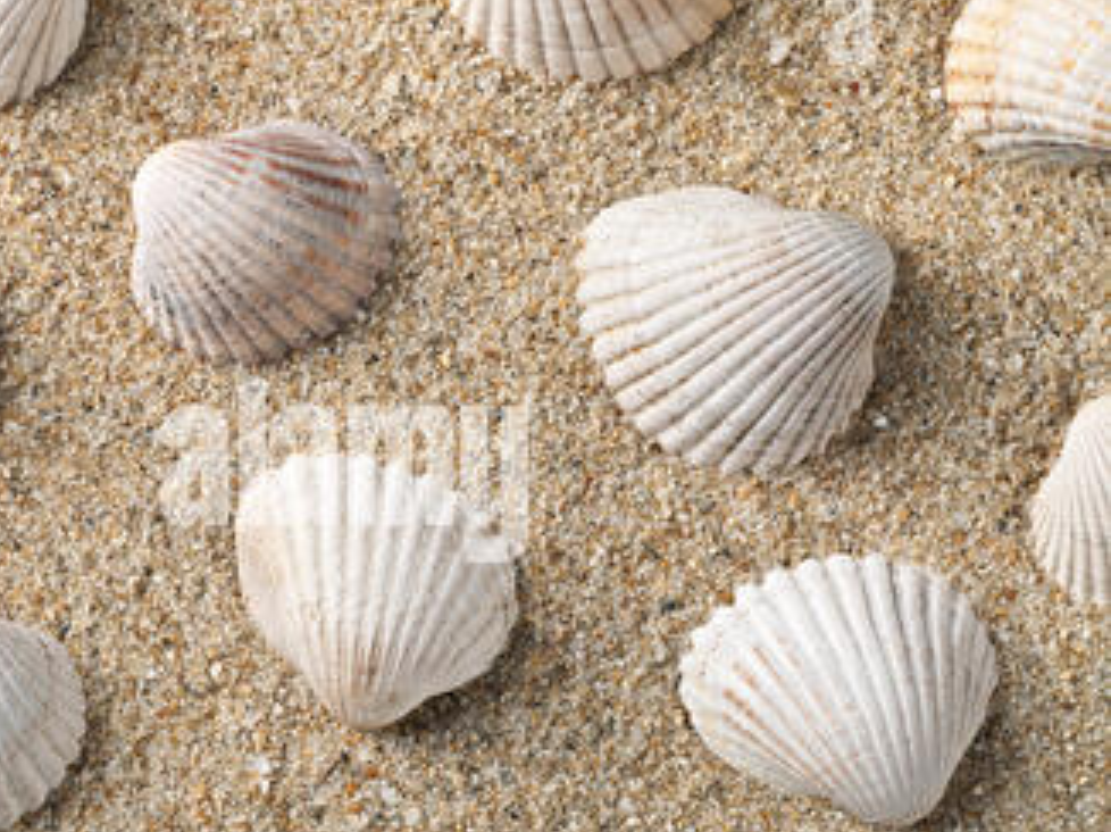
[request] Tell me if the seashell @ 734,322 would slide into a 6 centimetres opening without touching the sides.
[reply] yes
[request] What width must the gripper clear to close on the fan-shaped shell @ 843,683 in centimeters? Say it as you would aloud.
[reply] three centimetres
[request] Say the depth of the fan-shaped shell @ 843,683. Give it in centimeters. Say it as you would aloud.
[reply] twenty-six centimetres
